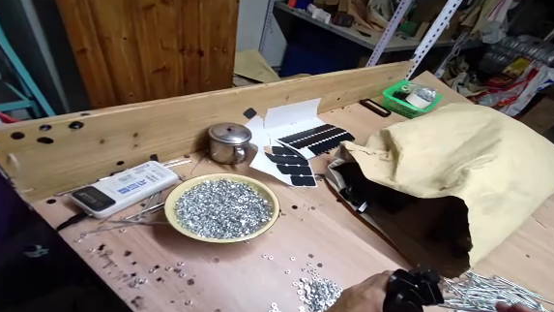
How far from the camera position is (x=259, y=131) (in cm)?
77.4

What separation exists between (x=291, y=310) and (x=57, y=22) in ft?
4.18

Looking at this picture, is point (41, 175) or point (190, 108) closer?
point (41, 175)

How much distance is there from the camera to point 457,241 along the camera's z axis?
545mm

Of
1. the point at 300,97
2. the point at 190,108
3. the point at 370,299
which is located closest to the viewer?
the point at 370,299

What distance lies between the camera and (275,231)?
54.8cm

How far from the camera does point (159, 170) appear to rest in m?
0.59

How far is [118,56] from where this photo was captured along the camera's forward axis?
1.28m

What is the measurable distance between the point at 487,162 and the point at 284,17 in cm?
197.6

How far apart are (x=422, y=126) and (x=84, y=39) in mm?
1131

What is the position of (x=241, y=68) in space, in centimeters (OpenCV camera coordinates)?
(-17.3, -63.2, 180.7)

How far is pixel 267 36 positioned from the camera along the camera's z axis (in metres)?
2.20

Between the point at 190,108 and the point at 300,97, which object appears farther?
the point at 300,97

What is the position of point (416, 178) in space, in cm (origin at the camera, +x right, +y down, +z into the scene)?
(27.8, 5.9, 58.0)

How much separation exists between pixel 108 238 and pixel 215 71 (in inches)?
51.62

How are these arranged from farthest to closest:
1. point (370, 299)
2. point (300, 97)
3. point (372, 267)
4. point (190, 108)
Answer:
1. point (300, 97)
2. point (190, 108)
3. point (372, 267)
4. point (370, 299)

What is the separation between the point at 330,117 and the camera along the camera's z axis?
3.083 ft

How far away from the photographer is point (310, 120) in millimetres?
902

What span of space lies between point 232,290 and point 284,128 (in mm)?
522

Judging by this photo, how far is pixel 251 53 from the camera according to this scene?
185.9 cm

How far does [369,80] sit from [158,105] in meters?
0.70

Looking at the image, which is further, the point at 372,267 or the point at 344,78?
the point at 344,78

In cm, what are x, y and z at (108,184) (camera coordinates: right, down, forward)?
(-27.0, 6.4, 56.5)
